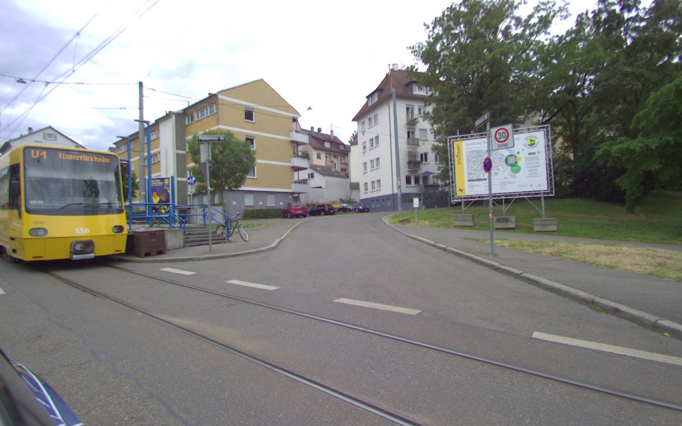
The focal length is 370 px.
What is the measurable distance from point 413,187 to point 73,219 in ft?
131

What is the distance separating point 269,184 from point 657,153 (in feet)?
99.7

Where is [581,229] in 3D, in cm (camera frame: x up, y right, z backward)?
(-83, 1282, -1975)

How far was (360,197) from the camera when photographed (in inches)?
2151

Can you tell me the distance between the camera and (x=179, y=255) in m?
11.7

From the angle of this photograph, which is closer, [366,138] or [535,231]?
[535,231]

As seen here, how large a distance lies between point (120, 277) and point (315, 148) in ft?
204

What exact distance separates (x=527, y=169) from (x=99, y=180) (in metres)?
19.0

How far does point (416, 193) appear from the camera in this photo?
46203 millimetres

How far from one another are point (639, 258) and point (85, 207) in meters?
14.5

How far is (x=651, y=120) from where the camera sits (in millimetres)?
18982

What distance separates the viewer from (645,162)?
58.4ft

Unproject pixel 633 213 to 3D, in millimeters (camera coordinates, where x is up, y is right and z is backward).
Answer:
(-45, 18522, -23440)

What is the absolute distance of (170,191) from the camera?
17.4 metres

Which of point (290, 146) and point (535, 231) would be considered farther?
point (290, 146)

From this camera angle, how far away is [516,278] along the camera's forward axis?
7.55m

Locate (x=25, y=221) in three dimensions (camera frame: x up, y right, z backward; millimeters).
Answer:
(-200, -8094, -9381)

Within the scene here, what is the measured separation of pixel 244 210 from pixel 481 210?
71.2 ft

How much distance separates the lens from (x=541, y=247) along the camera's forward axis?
37.4ft

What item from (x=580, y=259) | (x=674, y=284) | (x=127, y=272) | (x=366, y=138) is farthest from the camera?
(x=366, y=138)

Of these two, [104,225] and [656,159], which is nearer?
[104,225]

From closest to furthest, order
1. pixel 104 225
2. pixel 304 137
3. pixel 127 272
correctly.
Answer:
pixel 127 272, pixel 104 225, pixel 304 137

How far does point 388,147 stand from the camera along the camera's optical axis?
46.4 meters
